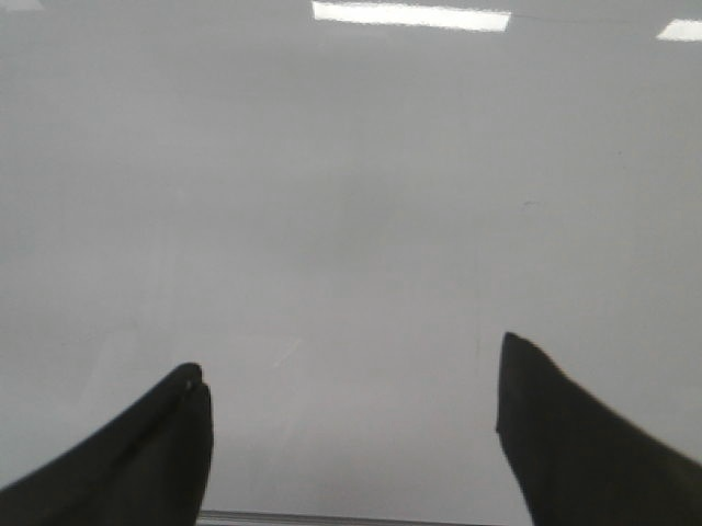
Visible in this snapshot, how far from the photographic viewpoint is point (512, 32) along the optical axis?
28.6 centimetres

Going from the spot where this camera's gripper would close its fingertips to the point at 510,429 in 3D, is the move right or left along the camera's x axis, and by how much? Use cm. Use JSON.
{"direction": "right", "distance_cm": 3.0}

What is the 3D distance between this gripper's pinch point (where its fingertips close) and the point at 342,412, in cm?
25.6

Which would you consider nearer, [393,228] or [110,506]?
[110,506]

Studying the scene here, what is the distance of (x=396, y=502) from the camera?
385mm

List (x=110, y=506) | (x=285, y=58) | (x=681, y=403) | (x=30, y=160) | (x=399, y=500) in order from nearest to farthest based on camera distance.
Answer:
(x=110, y=506)
(x=285, y=58)
(x=30, y=160)
(x=681, y=403)
(x=399, y=500)

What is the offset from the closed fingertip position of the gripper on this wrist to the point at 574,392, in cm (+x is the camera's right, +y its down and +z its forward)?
(3.6, -0.7, -2.3)

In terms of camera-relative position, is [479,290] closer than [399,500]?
Yes

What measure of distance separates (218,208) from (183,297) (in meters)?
0.063

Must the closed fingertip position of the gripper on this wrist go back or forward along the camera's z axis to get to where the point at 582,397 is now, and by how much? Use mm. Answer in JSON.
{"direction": "back", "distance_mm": 24}

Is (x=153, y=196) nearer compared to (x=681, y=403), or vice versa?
(x=153, y=196)

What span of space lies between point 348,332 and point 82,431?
0.659 feet

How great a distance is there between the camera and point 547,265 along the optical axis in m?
0.323

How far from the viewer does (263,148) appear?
0.307 meters

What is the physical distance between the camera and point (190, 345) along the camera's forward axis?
1.147ft

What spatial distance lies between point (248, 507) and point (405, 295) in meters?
0.201

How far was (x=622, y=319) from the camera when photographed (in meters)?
0.332

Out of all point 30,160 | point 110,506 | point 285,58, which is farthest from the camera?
point 30,160

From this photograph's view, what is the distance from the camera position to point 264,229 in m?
0.322

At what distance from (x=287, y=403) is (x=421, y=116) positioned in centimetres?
20.3

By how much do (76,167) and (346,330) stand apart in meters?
0.186

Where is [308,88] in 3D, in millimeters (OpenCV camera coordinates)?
(-21, -89, 297)

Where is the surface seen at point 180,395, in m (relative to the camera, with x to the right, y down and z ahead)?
(-0.030, 0.026, 0.097)

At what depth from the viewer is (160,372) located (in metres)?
0.357

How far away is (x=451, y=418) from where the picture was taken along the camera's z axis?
357mm

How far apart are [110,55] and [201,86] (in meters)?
0.051

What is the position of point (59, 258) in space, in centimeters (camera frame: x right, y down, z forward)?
(-17.6, 0.5, 33.3)
